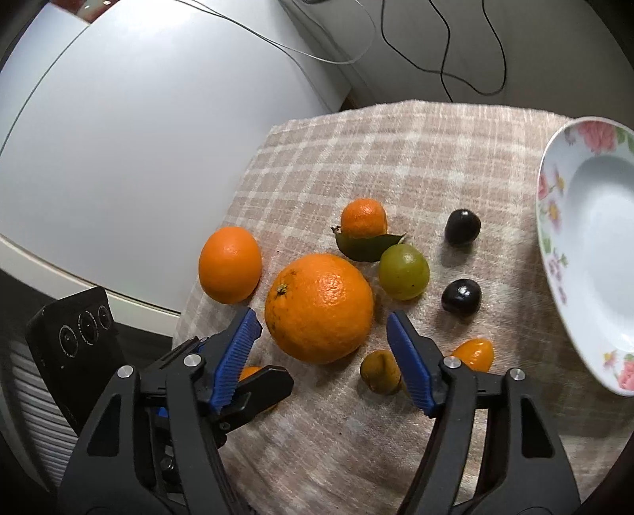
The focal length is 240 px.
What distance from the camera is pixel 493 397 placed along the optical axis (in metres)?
0.05

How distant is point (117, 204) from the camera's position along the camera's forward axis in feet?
0.81

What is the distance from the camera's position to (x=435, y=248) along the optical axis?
0.512 feet

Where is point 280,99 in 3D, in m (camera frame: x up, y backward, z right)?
(0.289, -0.400, -0.073)

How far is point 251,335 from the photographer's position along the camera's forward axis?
0.354 feet

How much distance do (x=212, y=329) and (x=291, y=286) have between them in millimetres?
176

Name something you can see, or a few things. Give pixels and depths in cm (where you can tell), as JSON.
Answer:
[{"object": "big orange", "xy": [319, 308], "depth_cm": 13.3}, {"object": "plate", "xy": [594, 246]}]

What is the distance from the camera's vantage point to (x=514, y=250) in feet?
0.40

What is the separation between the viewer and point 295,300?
0.14 m

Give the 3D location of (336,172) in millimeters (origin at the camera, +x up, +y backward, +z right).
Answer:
(79, -239, 18)

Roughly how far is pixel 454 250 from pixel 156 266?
0.38 meters

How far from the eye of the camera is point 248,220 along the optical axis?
299 millimetres

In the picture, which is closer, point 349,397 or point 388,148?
point 349,397

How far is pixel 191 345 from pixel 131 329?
0.698 feet

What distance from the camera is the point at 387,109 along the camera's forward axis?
0.759ft

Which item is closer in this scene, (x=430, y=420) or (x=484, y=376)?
(x=484, y=376)

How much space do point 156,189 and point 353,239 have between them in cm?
29.6
